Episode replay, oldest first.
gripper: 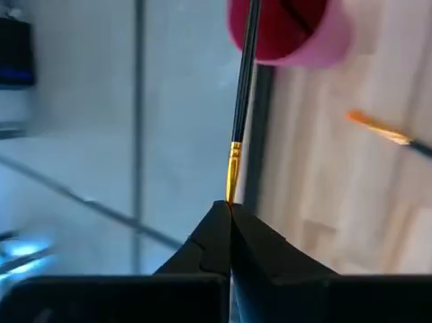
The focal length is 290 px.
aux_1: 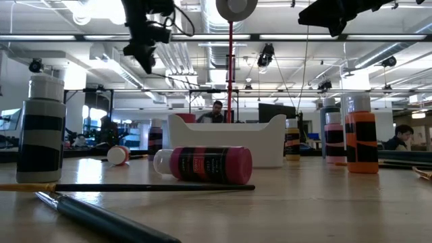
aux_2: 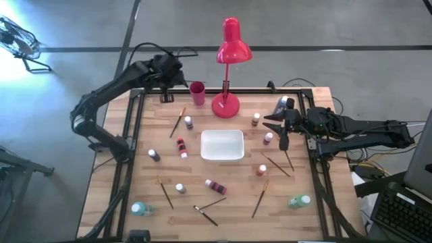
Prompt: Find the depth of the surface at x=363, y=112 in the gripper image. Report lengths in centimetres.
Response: 30

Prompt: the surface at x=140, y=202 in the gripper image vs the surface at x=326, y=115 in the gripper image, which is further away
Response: surface at x=140, y=202 in the gripper image

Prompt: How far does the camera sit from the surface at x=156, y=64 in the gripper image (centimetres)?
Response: 152

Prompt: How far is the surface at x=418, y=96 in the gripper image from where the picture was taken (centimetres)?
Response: 27

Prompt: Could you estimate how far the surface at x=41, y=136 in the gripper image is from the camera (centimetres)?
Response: 230

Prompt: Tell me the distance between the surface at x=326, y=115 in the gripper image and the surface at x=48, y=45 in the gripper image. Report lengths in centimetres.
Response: 228

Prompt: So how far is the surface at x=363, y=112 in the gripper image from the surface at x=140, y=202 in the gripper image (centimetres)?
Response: 164

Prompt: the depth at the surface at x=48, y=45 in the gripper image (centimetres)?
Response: 201

